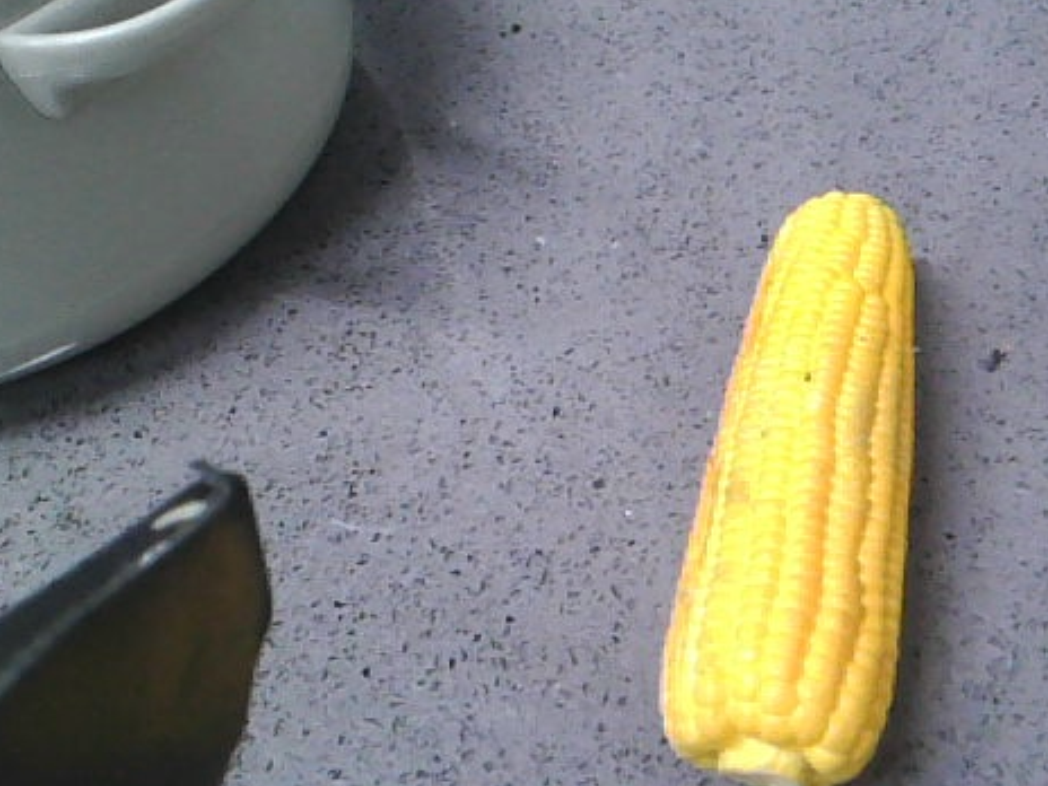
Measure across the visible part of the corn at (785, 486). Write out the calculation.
Actual span ~ 4.8 cm
Opposite edges: (705, 476), (911, 504)
Span in the image = sqrt((911 - 705)**2 + (504 - 476)**2) = 208 px
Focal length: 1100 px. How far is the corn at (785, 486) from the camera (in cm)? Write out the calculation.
Depth = focal length * actual span / span in the image = 1100 * 4.8 / 208 = 25.4 cm
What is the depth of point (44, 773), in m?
0.071
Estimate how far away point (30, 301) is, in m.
0.295
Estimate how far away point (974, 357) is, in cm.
32.4
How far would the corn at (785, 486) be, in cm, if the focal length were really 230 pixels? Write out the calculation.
Depth = focal length * actual span / span in the image = 230 * 4.8 / 208 = 5.3 cm
